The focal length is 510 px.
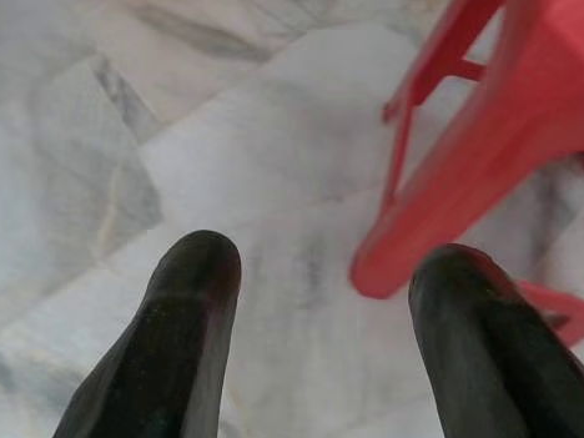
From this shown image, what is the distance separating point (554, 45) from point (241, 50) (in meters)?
0.619

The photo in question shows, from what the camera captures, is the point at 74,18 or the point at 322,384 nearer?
the point at 322,384

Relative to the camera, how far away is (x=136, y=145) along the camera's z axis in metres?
0.802

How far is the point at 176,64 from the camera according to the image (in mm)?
861

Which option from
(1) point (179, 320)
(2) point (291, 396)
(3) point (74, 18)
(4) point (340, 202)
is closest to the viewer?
(1) point (179, 320)

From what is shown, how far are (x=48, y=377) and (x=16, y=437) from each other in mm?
77

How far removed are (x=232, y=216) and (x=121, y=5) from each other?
438 mm

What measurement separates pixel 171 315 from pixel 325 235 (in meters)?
0.689

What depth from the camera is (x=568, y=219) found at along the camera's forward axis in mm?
808

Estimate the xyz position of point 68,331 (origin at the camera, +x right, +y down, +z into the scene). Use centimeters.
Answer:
(-29.8, 15.0, 67.3)

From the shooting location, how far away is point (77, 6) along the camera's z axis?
89.4 centimetres

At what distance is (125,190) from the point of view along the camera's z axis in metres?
0.769

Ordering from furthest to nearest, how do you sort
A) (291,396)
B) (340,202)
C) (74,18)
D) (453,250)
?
(74,18) → (340,202) → (291,396) → (453,250)

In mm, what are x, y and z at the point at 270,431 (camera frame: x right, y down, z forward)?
(-27, 270, 636)

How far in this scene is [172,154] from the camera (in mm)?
799

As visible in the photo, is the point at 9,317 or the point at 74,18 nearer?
the point at 9,317

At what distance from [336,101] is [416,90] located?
146 millimetres

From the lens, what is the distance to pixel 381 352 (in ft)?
2.243

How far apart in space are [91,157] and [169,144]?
119 mm

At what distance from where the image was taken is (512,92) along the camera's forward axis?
1.193 feet

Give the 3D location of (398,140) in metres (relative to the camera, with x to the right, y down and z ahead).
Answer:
(0.142, -0.103, 0.688)

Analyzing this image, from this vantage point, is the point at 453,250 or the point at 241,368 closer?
the point at 453,250

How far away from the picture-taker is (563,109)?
1.123 ft
